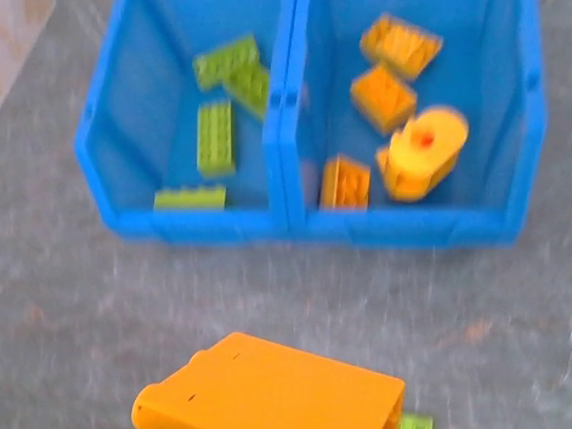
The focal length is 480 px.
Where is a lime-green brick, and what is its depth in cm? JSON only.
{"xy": [186, 197], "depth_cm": 39.4}
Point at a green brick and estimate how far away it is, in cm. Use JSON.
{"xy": [213, 66], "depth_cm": 46.1}
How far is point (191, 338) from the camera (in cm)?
39.2
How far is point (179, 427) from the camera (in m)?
0.078
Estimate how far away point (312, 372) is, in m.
0.092
